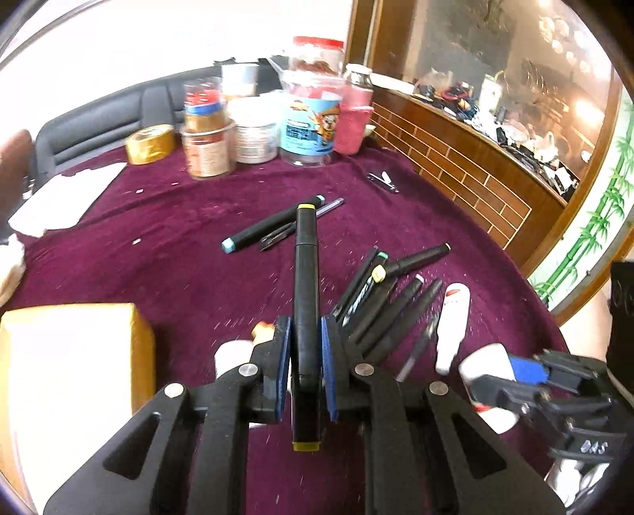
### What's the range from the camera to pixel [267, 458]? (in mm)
136 mm

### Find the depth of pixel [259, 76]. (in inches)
43.4 in

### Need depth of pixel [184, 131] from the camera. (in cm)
30.0 cm

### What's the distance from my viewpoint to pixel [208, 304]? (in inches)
8.6 in

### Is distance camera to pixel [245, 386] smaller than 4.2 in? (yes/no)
yes

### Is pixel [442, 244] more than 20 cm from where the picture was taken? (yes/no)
yes

